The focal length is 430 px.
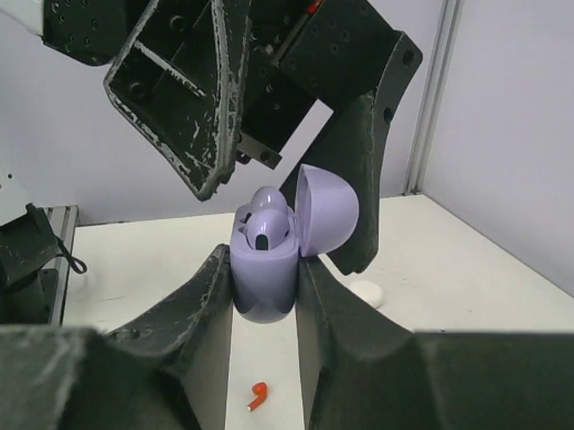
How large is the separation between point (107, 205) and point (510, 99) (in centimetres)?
74.5

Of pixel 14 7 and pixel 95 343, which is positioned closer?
pixel 95 343

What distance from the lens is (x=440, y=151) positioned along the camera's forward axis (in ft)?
3.00

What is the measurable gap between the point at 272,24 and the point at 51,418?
201 mm

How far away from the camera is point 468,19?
2.647 feet

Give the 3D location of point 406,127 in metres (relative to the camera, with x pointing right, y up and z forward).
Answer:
(0.260, 0.192, 0.942)

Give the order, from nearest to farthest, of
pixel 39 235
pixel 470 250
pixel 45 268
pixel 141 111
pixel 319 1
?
1. pixel 141 111
2. pixel 319 1
3. pixel 39 235
4. pixel 45 268
5. pixel 470 250

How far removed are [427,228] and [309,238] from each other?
731 mm

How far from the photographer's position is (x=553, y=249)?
696 millimetres

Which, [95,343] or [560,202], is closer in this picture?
[95,343]

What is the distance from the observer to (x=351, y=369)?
0.174 feet

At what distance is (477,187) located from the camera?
82.9cm

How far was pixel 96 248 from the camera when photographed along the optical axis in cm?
65.6

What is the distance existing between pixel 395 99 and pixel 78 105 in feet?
2.10

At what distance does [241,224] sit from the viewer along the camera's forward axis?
13.4 cm

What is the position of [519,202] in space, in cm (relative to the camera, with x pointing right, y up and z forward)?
(39.7, 2.2, 74.6)

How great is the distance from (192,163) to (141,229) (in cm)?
62.3

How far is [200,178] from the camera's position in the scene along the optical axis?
0.424 ft

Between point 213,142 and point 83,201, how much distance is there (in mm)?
738

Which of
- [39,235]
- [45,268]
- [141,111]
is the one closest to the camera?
[141,111]

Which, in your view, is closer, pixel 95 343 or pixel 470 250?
pixel 95 343

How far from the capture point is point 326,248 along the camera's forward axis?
0.417ft

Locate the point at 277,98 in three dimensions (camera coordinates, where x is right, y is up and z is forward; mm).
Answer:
(-5, 60, 219)
